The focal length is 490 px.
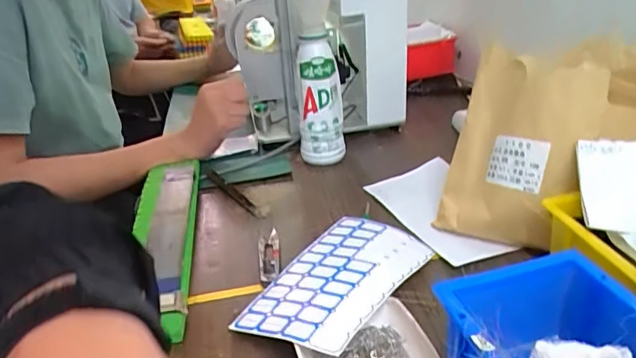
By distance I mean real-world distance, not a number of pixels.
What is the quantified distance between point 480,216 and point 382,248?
115 mm

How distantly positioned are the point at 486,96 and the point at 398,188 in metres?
0.188

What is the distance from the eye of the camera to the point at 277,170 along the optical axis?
28.98 inches

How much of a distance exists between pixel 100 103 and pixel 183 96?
256 millimetres

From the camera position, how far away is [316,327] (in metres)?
0.394

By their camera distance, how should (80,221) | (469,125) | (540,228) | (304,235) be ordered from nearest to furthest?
(80,221)
(540,228)
(469,125)
(304,235)

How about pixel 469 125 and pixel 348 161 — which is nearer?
pixel 469 125

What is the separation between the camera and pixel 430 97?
0.993 m

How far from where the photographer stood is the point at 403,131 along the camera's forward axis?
819mm

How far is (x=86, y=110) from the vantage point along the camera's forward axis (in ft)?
3.014

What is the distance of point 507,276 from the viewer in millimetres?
361

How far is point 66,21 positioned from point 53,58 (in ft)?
0.560

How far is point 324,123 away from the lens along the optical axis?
717 mm

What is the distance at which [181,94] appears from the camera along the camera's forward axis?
1.187 meters

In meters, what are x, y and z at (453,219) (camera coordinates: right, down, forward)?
(0.154, 0.046, 0.556)

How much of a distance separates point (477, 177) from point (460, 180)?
0.070ft

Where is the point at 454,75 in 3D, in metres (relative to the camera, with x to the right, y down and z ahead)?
(0.284, -0.216, 1.018)

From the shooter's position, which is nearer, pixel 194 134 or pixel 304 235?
pixel 304 235

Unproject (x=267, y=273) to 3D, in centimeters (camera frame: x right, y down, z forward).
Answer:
(-5.2, 9.9, 50.7)

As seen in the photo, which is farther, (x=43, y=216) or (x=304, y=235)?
(x=304, y=235)

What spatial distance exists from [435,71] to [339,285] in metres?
0.723

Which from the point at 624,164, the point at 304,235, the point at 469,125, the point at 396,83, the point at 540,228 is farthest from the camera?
the point at 396,83

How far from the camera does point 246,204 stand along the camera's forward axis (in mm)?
641
